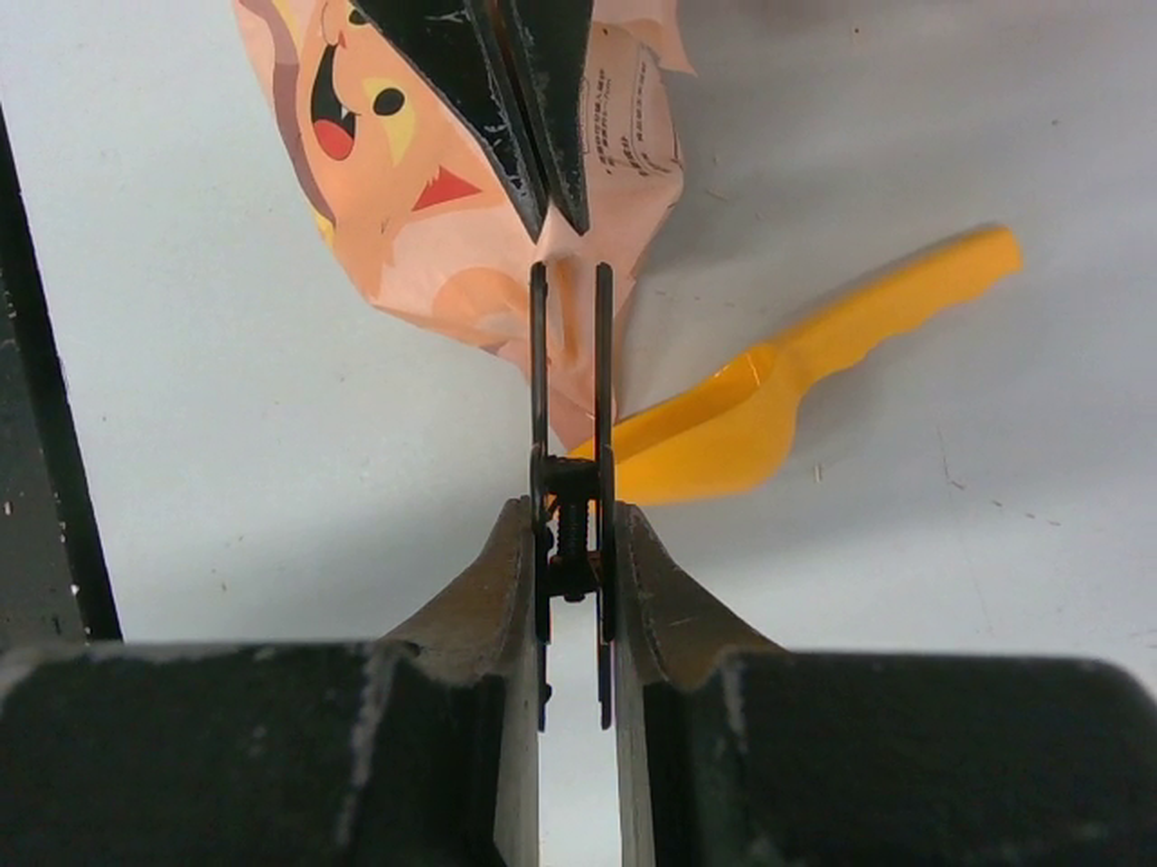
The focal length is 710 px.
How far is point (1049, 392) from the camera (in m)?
0.309
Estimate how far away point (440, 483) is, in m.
0.324
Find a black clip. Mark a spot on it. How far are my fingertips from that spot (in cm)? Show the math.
Where the fingertips would meet: at (580, 518), depth ~ 14.9 cm
Black clip: at (572, 569), depth ~ 13.6 cm
Ahead = object depth - fingertip depth = 13.6 - 14.9 = -1.3 cm
Right of the fingertips ~ -0.2 cm
Down from the fingertips ~ 0.8 cm
Total distance = sqrt(ahead**2 + right**2 + down**2) = sqrt((-1.3)**2 + (-0.2)**2 + 0.8**2) = 1.5 cm
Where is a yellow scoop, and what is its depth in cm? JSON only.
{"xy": [713, 441], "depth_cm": 26.2}
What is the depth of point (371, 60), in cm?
20.7
